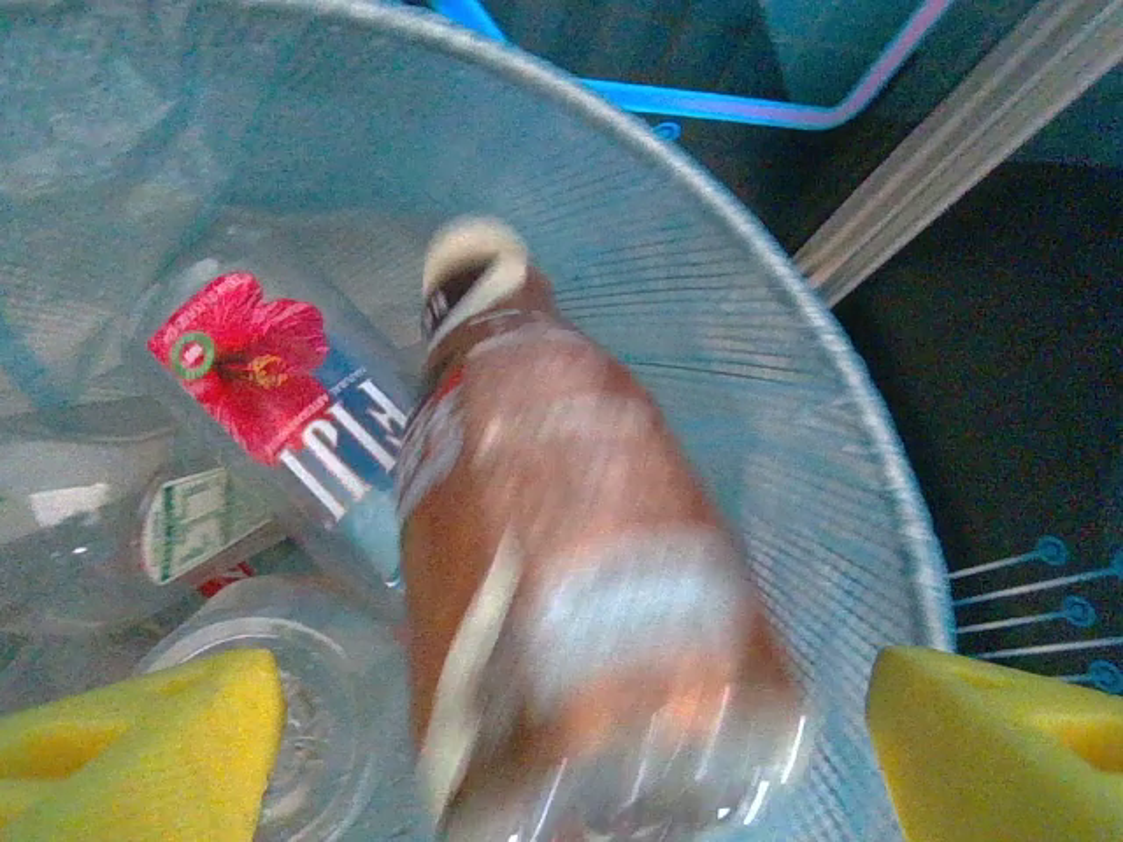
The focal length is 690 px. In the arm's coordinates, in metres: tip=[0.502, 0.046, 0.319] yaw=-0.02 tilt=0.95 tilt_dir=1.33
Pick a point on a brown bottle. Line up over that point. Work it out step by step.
Brown bottle: at (562, 597)
Spot straight below the gripper: (548, 692)
Offset right in the picture ≈ 0.003 m
Offset up in the picture ≈ 0.014 m
Picture right, in the arm's axes = (cos(yaw), sin(yaw)) = (cos(-0.02), sin(-0.02)) = (1.000, -0.020)
Picture up, in the arm's axes = (-sin(yaw), cos(yaw)) = (0.020, 1.000)
Move = offset right × picture right + offset up × picture up = 0.003 × (1.000, -0.020) + 0.014 × (0.020, 1.000) = (0.003, 0.014) m
Goal = tip + move = (0.502, 0.046) + (0.003, 0.014) = (0.505, 0.060) m
Distance to move = √(0.003² + 0.014²) = 0.014 m
Lined up before the move (within 0.02 m)? 0.014 < 0.02, so yes
